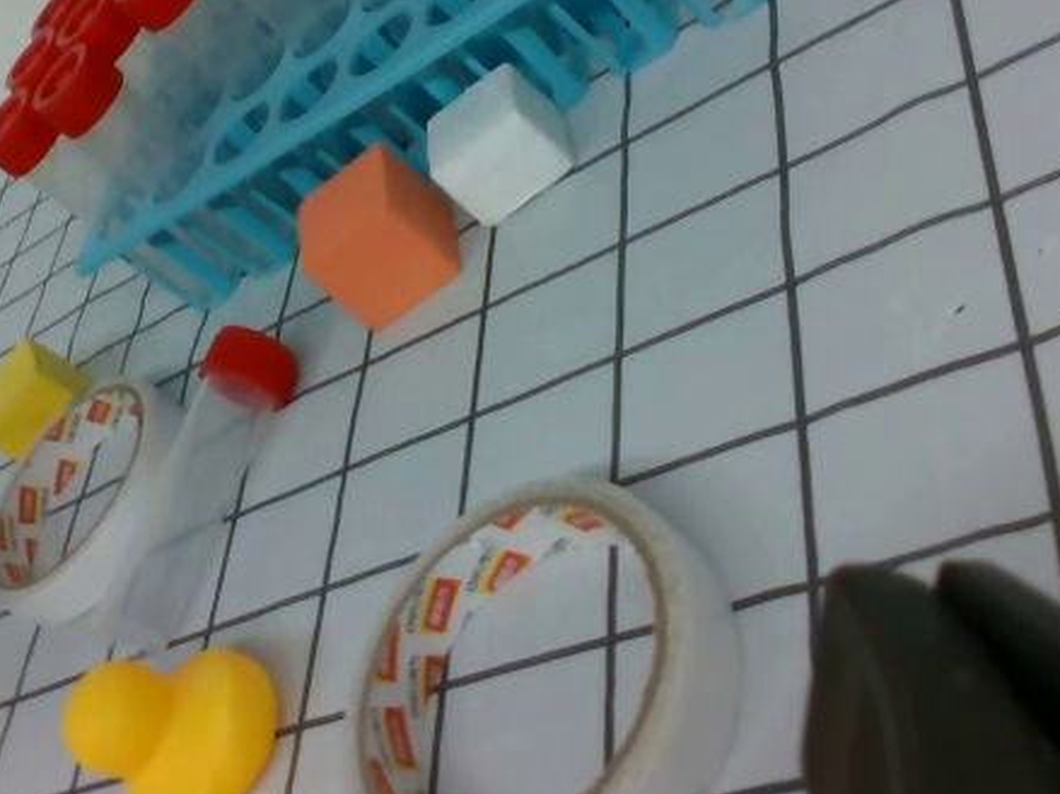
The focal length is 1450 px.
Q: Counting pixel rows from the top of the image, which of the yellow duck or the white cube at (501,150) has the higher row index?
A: the yellow duck
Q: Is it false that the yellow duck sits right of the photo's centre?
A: yes
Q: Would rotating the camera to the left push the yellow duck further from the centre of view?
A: no
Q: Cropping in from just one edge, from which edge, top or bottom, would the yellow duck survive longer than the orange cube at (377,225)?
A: top
